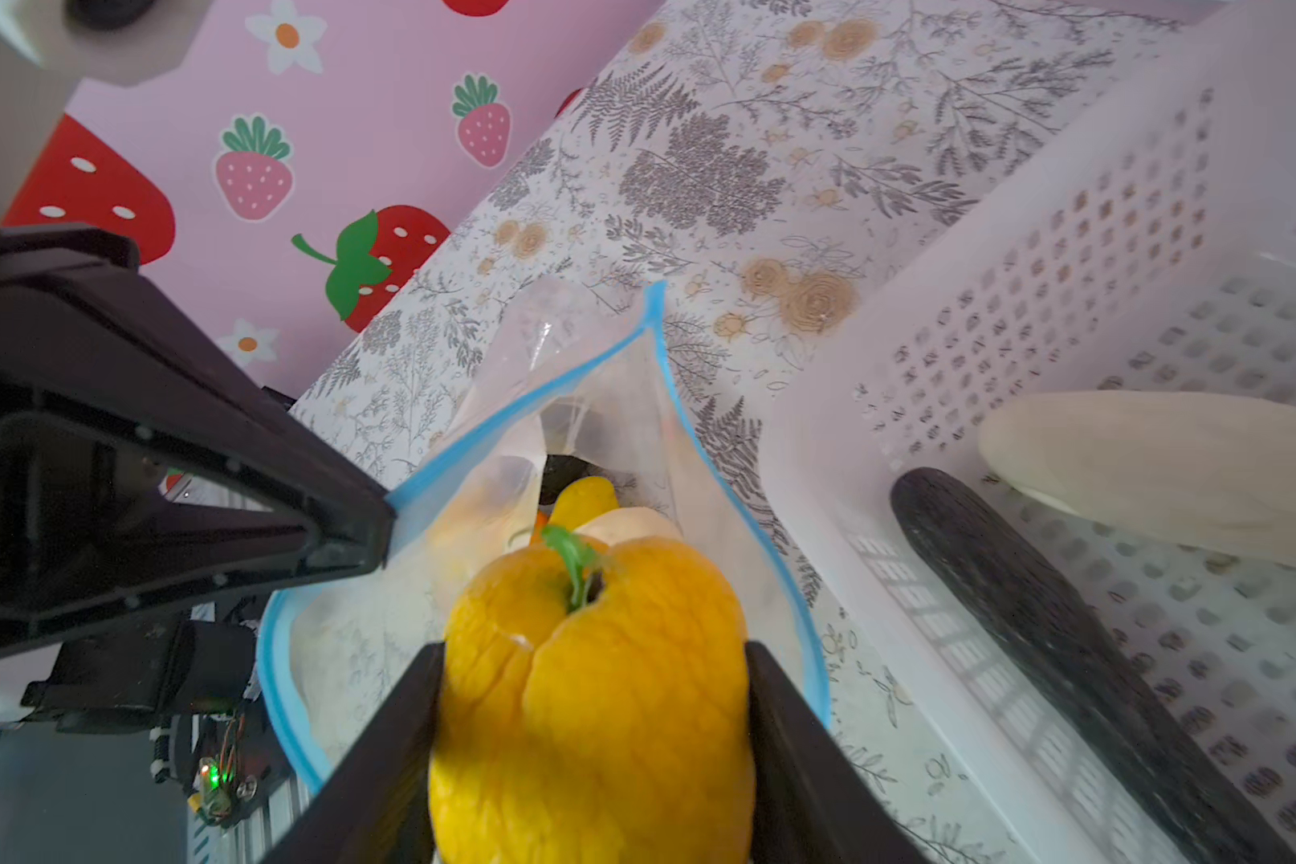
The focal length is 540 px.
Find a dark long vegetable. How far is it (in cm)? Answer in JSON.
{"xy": [998, 574], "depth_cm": 21.6}
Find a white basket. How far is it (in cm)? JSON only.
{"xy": [1169, 256], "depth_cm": 24.3}
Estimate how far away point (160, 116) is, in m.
0.48
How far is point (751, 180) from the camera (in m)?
0.41
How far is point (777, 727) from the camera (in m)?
0.07
